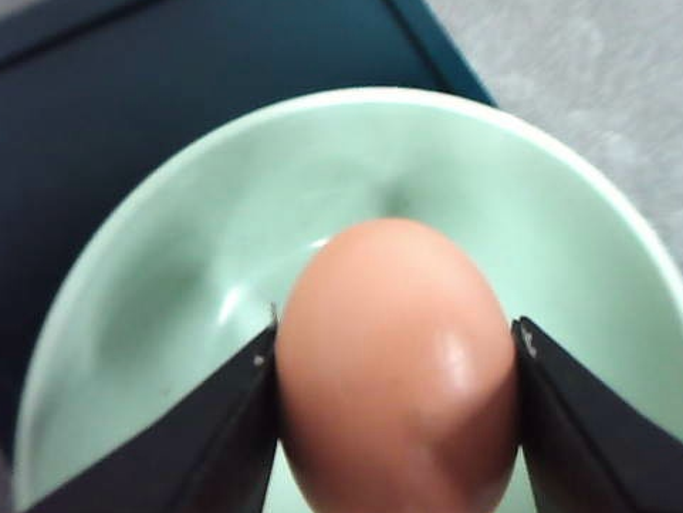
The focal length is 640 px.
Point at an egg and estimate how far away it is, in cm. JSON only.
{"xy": [396, 354], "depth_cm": 10.4}
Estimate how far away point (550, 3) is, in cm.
23.0
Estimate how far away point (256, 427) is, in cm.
10.3
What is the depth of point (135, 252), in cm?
12.9
